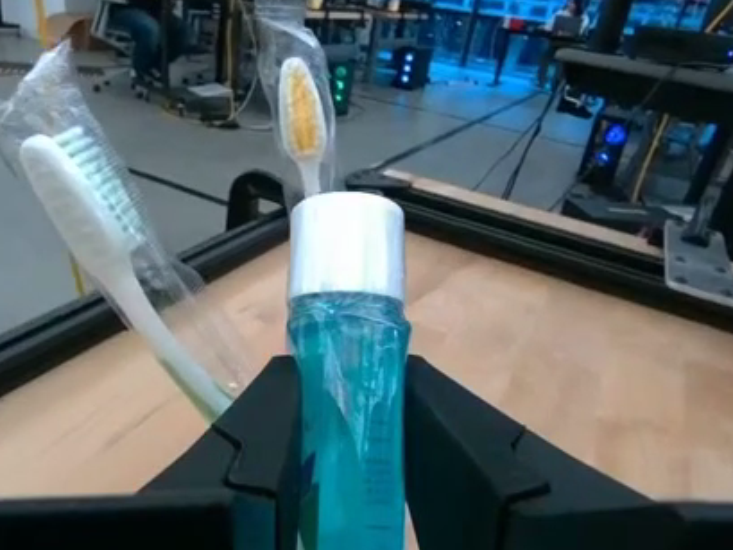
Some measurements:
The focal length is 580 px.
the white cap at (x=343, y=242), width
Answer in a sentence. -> The physical width of the white cap at (x=343, y=242) comes out to 0.8 inches.
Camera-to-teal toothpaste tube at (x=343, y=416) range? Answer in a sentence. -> From the look of it, the teal toothpaste tube at (x=343, y=416) is 3.5 inches from the camera.
